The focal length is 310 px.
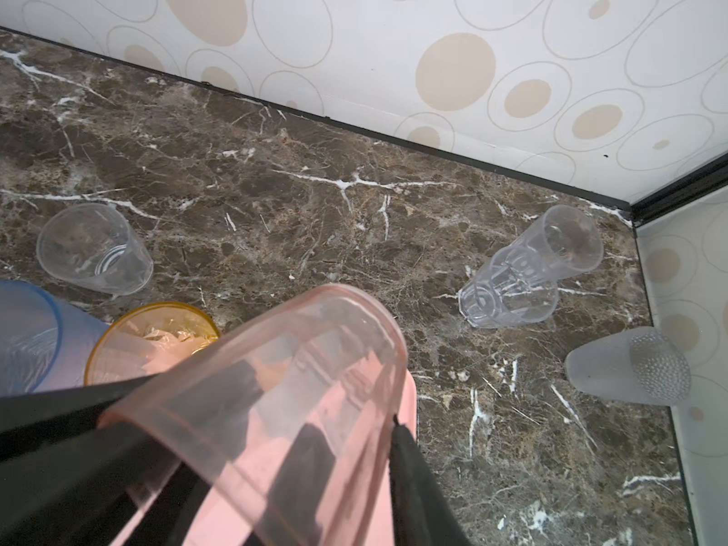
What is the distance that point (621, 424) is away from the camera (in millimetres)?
410

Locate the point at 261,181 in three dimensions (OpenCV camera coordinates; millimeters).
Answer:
(-140, -117, 414)

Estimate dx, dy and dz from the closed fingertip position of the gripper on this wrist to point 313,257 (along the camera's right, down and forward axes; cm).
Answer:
(-6.2, -6.8, 30.1)

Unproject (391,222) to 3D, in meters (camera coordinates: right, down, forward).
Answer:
(0.038, -0.068, 0.437)

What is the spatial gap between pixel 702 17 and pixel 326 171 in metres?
0.443

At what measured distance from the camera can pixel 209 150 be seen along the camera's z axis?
41.3 centimetres

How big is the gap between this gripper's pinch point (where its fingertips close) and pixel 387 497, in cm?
27.5

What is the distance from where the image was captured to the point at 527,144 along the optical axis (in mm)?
504

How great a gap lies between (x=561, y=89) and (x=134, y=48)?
60.8 centimetres

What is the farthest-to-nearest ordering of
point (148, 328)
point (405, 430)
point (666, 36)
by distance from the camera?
point (666, 36)
point (148, 328)
point (405, 430)

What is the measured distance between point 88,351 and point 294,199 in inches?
10.59

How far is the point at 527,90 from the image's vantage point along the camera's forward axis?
0.427 meters

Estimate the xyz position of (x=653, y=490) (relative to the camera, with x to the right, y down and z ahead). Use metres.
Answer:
(0.359, 0.253, 0.390)

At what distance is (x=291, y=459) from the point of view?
82 mm

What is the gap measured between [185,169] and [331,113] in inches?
9.28

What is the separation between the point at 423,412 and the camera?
0.363m

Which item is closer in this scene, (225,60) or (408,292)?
(408,292)

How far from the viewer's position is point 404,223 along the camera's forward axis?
0.441 metres

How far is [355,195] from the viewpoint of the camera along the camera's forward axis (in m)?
0.439

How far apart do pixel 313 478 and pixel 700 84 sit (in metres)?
0.595

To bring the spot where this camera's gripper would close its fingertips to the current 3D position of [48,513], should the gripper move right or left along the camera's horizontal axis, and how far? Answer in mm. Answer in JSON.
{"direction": "left", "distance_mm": 55}

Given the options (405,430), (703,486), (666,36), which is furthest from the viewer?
(703,486)

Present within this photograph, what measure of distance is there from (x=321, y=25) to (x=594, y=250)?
43.4 centimetres

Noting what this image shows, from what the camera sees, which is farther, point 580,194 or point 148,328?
point 580,194

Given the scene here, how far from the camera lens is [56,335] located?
0.198 metres

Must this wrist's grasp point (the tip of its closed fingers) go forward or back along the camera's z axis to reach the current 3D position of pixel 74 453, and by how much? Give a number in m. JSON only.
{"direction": "back", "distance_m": 0.029}
